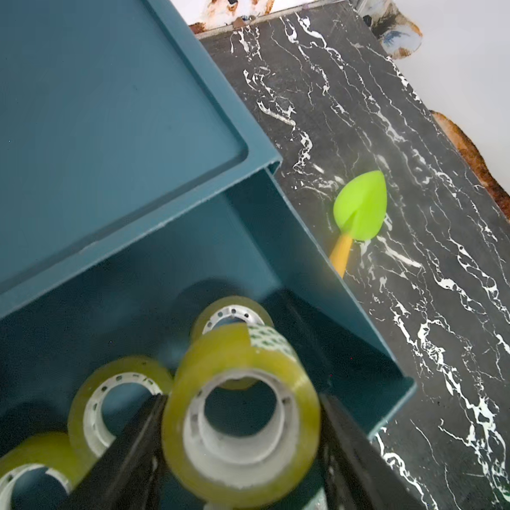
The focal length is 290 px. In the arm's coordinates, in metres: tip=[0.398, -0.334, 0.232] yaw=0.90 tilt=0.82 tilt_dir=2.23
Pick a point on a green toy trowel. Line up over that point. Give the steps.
Green toy trowel: at (359, 208)
Going straight down, the gripper lands at: (244, 410)
Error right in the picture ~ 0.213 m
Error up in the picture ~ 0.188 m
Picture right, in the arm's axes = (cos(yaw), sin(yaw)) = (cos(0.90), sin(0.90)) = (0.622, 0.783)
Picture up, in the arm's axes = (-sin(yaw), cos(yaw)) = (-0.783, 0.622)
Move = error right * picture right + error up * picture up = 0.213 * (0.622, 0.783) + 0.188 * (-0.783, 0.622) = (-0.015, 0.284) m
Target = tip + move = (0.398, -0.334) + (-0.015, 0.284) = (0.383, -0.050) m
Distance to move = sqrt((-0.015)**2 + 0.284**2) = 0.284 m
Lined up before moving (within 0.02 m)? 0.284 >= 0.02, so no
